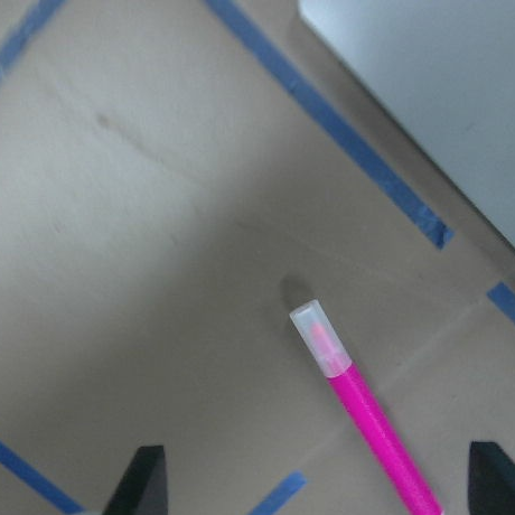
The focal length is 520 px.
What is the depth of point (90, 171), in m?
0.249
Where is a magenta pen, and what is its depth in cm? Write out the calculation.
Pixel: (309, 318)
Edge pixels: (356, 426), (382, 410)
Size in pixels = sqrt((382 - 356)**2 + (426 - 410)**2) = 31 px
Actual size ~ 1.5 cm
Depth = focal length * actual size / size in pixels = 520 * 1.5 / 31 = 25.2 cm
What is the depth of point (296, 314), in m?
0.254
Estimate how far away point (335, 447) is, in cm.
26.9
